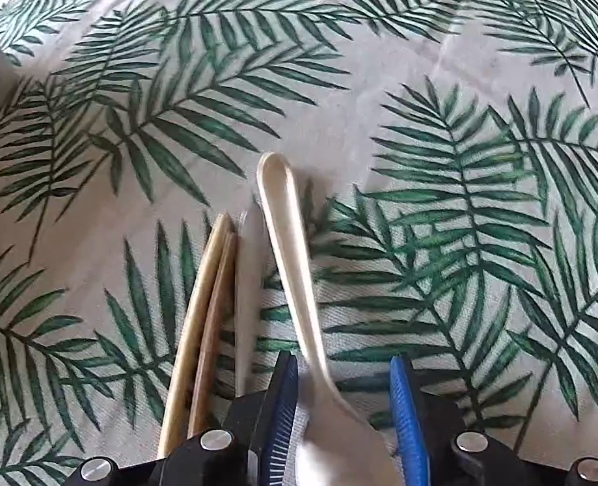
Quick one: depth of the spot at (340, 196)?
approximately 6.0 in
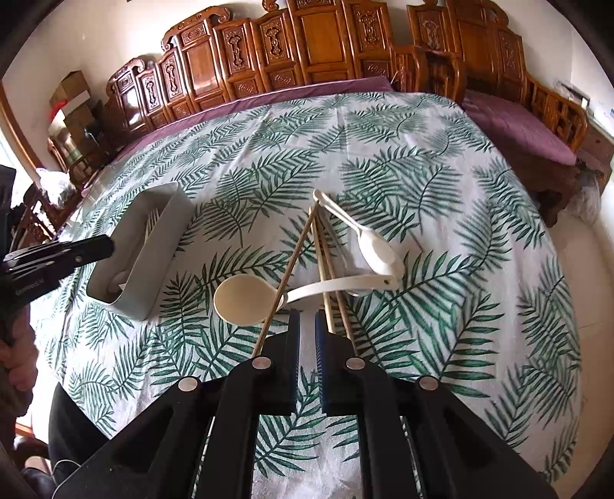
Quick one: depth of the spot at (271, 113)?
approximately 20.2 in
